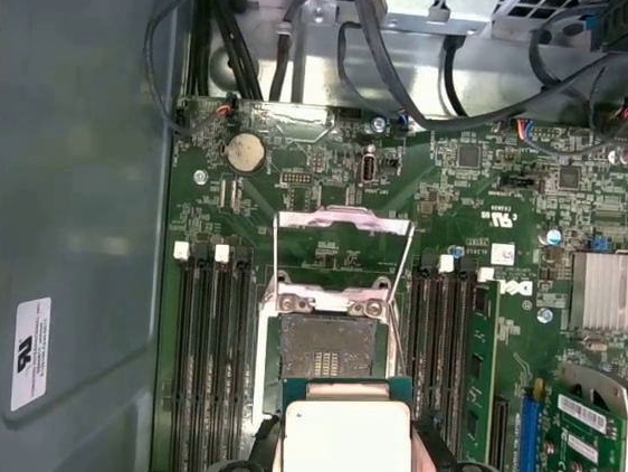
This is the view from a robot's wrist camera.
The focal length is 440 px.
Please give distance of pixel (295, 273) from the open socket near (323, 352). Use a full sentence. The direct distance between pixel (295, 273) and the open socket near (323, 352) works out to 45 millimetres.
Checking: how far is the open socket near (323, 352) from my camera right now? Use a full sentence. The estimated depth of the open socket near (323, 352) from the camera is 237 millimetres.
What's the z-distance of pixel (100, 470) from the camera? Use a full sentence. Pixel (100, 470) appears at a camera distance of 183 millimetres.
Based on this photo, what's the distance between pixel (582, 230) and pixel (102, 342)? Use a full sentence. Measured in 3D, the distance from pixel (582, 230) to pixel (102, 342) is 252 millimetres.
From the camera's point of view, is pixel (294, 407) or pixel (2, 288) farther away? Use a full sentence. For pixel (2, 288) versus pixel (294, 407), the deeper object is pixel (294, 407).
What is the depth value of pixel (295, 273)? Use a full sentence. The camera depth at pixel (295, 273) is 243 millimetres.
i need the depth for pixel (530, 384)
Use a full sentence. From the lens, pixel (530, 384) is about 244 millimetres away.
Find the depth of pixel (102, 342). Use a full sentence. Pixel (102, 342) sits 175 millimetres from the camera.
